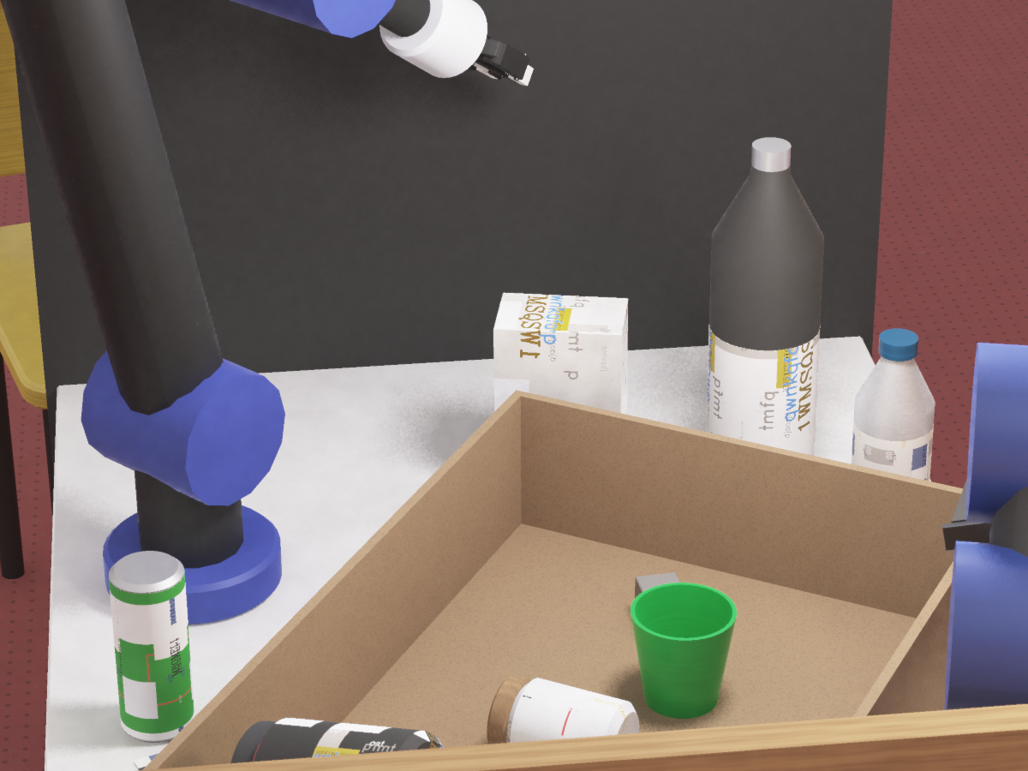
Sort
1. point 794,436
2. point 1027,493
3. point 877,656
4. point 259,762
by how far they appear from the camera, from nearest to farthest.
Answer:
point 259,762 → point 1027,493 → point 877,656 → point 794,436

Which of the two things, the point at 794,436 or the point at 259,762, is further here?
the point at 794,436

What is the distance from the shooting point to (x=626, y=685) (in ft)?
7.16

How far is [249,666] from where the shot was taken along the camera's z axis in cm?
199.9

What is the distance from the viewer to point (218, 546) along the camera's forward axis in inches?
89.34

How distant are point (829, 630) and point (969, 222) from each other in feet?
7.72

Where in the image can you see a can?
(152, 645)

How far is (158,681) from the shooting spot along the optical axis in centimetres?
209.9

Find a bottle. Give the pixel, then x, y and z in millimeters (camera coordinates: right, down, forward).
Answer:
[766, 309], at (196, -59, 2304)

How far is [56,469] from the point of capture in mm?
2476

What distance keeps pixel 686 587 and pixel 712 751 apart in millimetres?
804

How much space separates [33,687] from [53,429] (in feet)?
2.87

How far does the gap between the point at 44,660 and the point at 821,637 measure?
147.2 centimetres

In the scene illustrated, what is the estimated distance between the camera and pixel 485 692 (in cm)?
217.7

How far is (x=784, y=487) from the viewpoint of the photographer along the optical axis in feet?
7.42

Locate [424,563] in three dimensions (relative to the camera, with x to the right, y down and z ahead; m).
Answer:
(-0.067, 0.133, 2.224)

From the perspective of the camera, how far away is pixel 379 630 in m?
2.17

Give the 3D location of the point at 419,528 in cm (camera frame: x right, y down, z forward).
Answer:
(-7.0, 10.7, 220.3)

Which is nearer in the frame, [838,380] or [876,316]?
[838,380]
